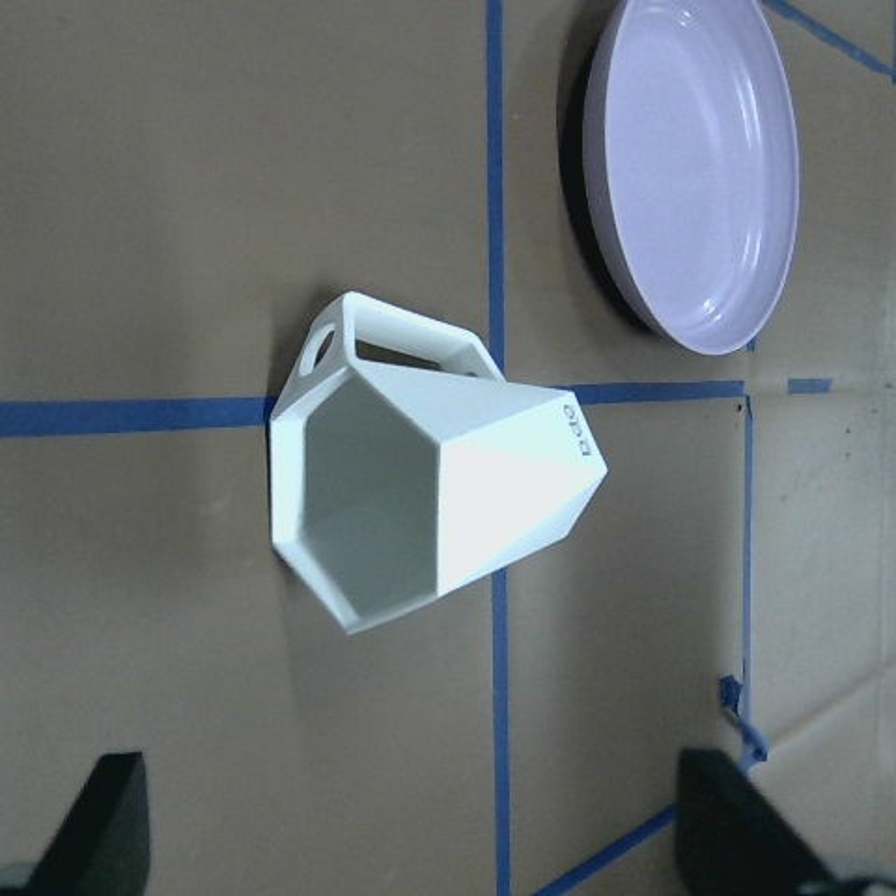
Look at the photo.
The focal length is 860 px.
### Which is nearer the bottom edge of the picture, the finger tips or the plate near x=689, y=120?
the finger tips

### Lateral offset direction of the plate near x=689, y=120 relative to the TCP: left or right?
right

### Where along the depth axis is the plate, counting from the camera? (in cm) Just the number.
46.5

